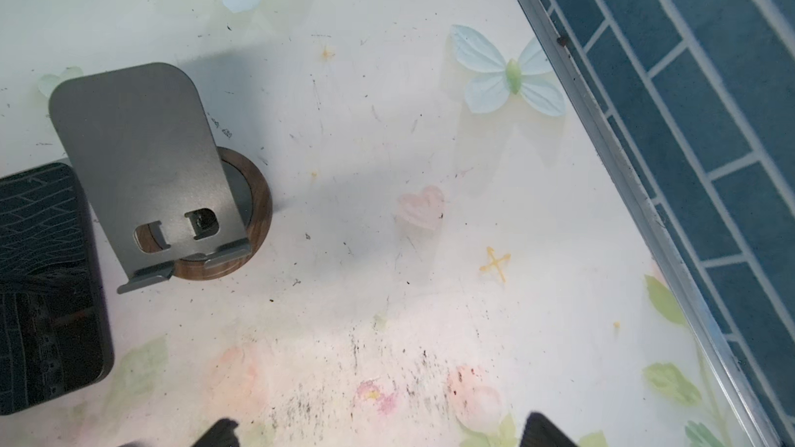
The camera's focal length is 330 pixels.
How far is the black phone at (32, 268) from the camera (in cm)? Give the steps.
True size ≈ 14.8 cm
Opposite edges: (19, 173), (52, 398)
Apparent size = √((52 - 19)² + (398 - 173)²) = 227 px
Depth = focal length × true size / apparent size = 330 × 14.8 / 227 = 21.5 cm
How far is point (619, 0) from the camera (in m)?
0.289
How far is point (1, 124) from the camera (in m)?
0.252
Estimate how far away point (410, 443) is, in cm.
21.8
